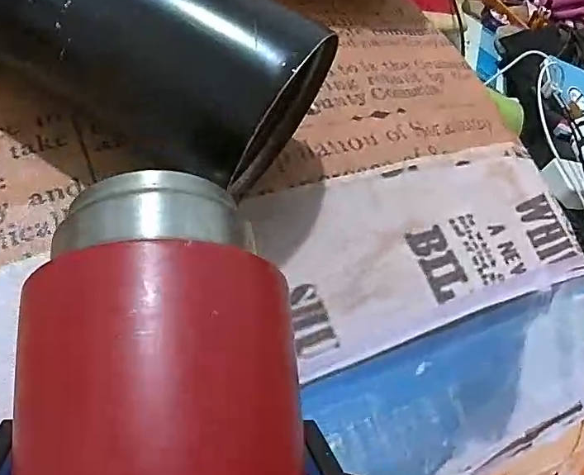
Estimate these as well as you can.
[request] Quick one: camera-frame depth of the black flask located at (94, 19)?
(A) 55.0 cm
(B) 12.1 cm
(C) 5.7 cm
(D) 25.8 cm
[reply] B
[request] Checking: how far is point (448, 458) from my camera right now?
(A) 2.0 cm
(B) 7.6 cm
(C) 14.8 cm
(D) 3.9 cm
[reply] C
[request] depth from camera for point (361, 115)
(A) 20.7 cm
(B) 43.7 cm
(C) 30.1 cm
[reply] A
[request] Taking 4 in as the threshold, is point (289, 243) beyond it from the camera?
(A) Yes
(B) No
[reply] A
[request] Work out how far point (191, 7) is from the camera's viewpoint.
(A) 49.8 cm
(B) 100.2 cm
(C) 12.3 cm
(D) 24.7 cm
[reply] C
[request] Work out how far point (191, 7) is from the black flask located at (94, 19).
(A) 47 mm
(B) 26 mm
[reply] B
